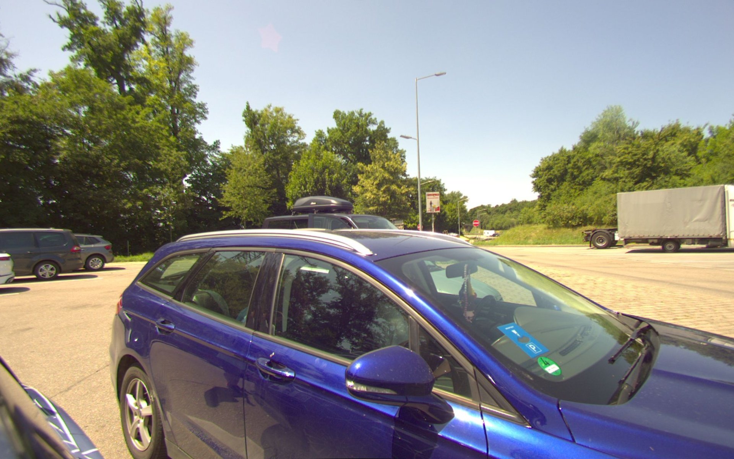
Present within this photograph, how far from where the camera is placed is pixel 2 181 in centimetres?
2101

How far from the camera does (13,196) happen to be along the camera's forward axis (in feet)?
69.6

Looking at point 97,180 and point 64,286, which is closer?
point 64,286

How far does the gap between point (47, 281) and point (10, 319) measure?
7.25 metres

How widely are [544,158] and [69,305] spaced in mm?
53018

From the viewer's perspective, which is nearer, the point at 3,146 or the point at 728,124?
the point at 3,146

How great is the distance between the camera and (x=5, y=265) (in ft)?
33.1

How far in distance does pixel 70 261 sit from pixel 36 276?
0.99 meters

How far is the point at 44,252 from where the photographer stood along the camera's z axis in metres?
12.6

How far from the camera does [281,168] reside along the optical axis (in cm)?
4936

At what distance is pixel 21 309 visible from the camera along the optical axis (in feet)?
25.6

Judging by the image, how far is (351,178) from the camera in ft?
226

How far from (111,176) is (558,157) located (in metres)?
47.3

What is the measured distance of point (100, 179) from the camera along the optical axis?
86.6 feet

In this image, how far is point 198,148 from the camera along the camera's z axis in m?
37.2

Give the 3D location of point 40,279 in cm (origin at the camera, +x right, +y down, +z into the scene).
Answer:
(-1050, 163, 1249)

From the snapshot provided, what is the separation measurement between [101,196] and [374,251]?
27.4 metres

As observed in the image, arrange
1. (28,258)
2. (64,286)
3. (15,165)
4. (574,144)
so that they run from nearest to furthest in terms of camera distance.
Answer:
(64,286) < (28,258) < (15,165) < (574,144)

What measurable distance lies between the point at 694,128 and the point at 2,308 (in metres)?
58.2

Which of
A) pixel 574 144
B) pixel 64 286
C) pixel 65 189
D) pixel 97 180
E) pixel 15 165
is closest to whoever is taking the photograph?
pixel 64 286

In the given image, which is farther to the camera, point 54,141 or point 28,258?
point 54,141

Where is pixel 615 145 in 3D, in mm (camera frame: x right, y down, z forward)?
(28605, -9062, 42891)

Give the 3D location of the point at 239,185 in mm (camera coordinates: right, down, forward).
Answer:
(-10556, -3625, 33041)
